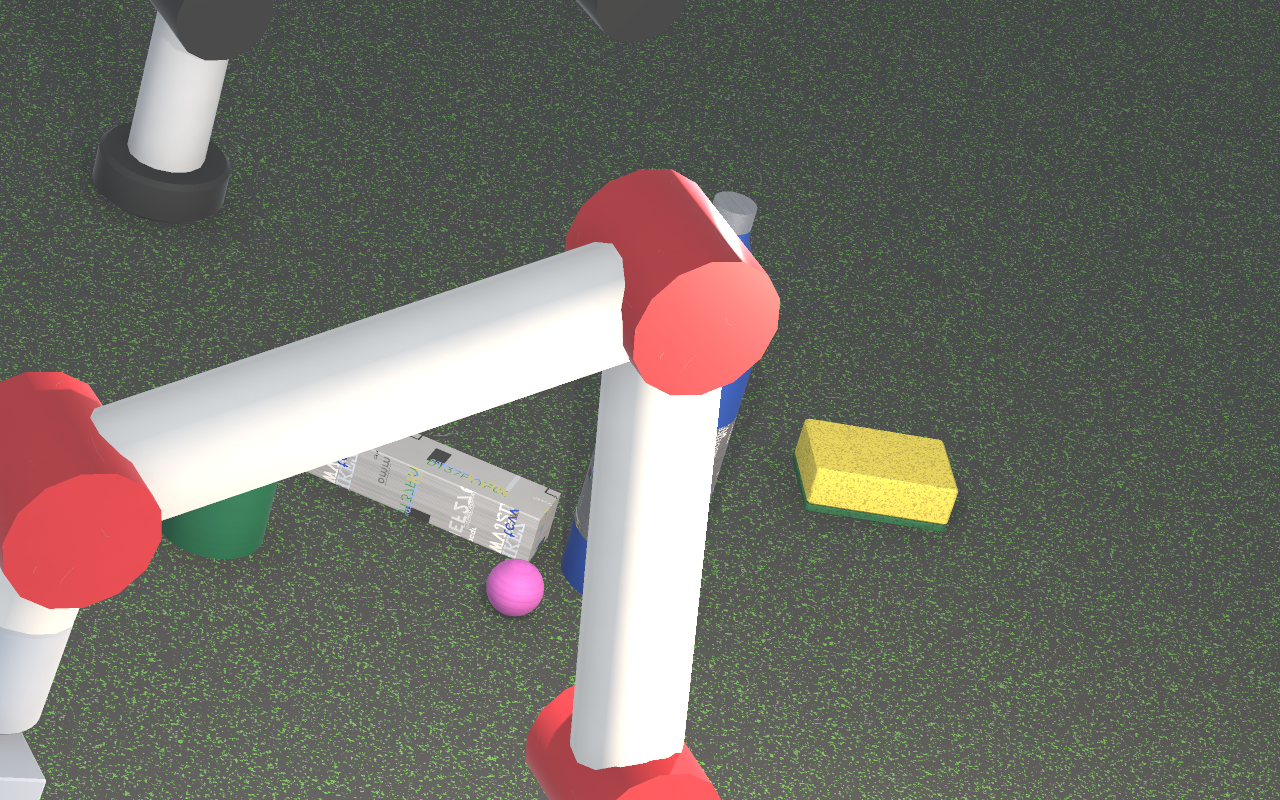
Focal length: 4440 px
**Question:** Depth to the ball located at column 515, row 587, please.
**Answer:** around 3.04 meters

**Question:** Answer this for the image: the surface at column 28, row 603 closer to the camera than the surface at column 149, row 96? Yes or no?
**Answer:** yes

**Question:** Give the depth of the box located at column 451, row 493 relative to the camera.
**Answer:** around 3.12 meters

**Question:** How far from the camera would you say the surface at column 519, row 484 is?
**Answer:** around 3.14 meters

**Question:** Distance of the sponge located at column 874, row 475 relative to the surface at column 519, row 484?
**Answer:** around 0.29 meters

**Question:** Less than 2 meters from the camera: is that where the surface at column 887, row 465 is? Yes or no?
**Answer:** no

